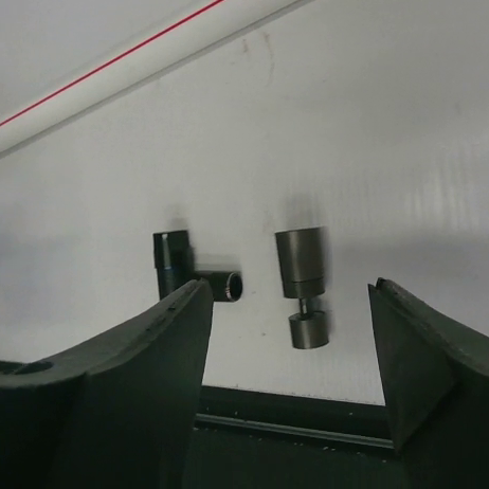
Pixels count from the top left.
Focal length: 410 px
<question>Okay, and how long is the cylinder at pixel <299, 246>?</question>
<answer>about 1.5 in</answer>
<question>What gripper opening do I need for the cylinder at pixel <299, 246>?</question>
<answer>about 1.0 in</answer>
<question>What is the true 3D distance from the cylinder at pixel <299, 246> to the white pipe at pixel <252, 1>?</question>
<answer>about 6.0 in</answer>
